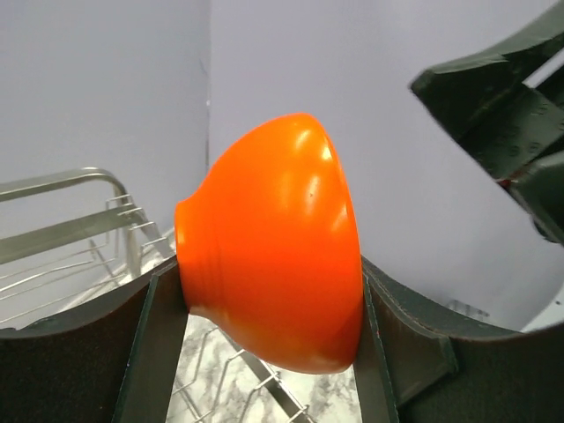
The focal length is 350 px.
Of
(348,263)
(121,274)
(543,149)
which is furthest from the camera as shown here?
(121,274)

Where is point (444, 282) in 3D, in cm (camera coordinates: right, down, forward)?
(40.2, 16.7, 86.7)

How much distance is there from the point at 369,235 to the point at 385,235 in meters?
0.041

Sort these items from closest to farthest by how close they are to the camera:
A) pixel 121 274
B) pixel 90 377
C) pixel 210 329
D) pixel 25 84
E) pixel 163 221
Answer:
pixel 90 377 → pixel 25 84 → pixel 210 329 → pixel 121 274 → pixel 163 221

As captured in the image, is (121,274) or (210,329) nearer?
(210,329)

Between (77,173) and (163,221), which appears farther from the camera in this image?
(163,221)

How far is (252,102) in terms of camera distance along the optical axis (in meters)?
0.857

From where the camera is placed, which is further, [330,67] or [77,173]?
[330,67]

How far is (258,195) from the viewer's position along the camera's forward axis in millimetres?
110

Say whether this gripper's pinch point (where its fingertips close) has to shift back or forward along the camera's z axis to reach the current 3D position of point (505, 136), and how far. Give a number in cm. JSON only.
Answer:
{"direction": "forward", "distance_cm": 5.7}

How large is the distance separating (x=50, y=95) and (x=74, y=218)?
0.762 feet

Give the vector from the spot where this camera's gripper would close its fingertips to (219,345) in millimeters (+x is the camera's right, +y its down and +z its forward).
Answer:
(-123, 239, 538)

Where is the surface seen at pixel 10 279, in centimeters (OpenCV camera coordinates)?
(-46.9, 10.9, 58.2)

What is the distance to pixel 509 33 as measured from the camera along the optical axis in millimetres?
590

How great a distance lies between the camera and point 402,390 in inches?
3.05

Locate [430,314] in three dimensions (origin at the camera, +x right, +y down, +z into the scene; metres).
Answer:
(0.034, 0.023, 0.080)

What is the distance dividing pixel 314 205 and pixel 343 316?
1.38 inches

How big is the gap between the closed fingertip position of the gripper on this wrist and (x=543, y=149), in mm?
168

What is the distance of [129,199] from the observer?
1.318 feet

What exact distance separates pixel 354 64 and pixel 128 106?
467mm

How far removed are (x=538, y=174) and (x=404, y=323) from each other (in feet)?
0.347

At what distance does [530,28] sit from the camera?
187mm

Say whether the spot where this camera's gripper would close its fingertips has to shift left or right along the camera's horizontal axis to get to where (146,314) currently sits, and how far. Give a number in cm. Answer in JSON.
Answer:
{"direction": "left", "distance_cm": 3.1}

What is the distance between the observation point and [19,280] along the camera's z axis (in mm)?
599

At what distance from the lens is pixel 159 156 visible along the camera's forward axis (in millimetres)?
818

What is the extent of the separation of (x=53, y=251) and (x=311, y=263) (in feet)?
2.290

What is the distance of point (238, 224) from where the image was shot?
11.0cm
